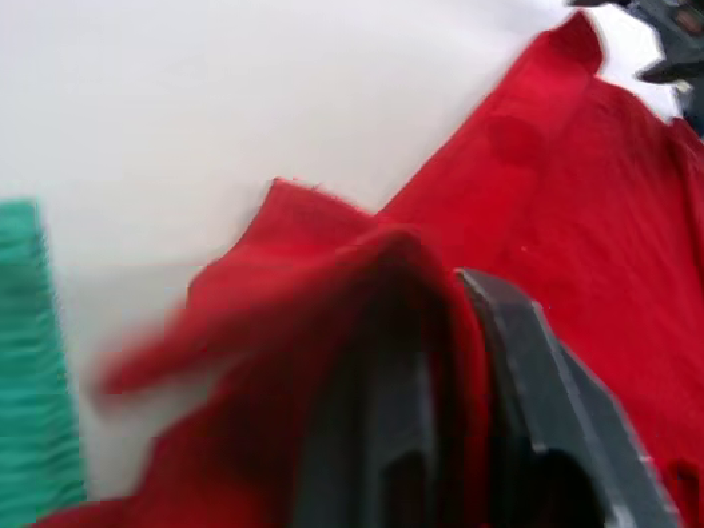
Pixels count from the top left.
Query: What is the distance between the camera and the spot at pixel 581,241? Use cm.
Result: 22.7 cm
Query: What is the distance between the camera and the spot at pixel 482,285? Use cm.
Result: 7.6 cm
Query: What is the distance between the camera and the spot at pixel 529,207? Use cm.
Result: 22.3 cm
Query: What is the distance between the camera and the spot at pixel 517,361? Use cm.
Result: 6.3 cm
